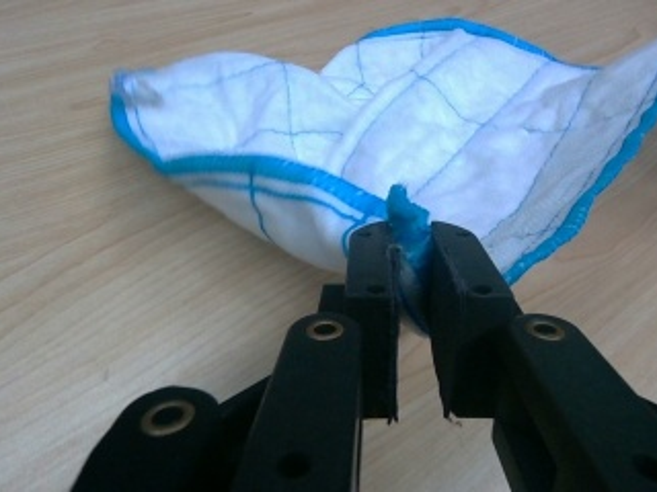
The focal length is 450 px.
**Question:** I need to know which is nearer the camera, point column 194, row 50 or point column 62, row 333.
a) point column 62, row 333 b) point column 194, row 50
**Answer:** a)

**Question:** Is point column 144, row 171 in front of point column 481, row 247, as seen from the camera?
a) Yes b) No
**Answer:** b)

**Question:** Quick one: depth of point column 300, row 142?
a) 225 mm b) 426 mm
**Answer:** a)

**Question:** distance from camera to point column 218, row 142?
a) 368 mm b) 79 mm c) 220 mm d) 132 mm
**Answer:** c)

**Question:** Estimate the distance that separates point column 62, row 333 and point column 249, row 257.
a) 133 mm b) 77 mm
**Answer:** b)

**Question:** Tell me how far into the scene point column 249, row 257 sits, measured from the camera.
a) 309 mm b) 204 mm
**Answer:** b)

